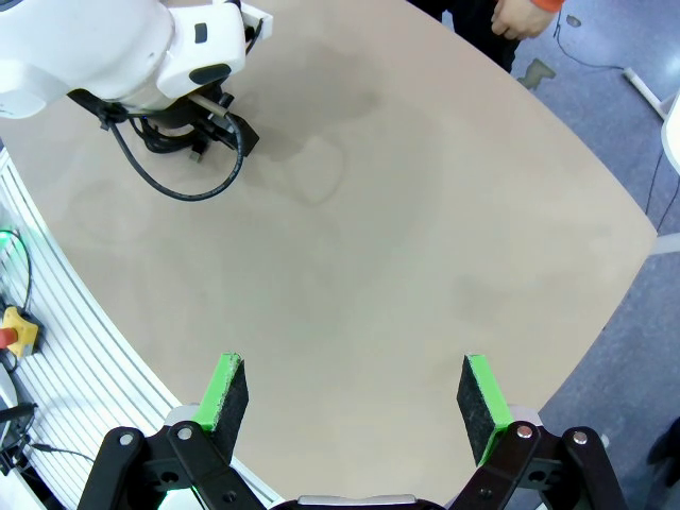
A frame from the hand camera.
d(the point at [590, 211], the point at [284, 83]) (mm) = 425
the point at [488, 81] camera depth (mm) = 432
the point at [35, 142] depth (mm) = 477
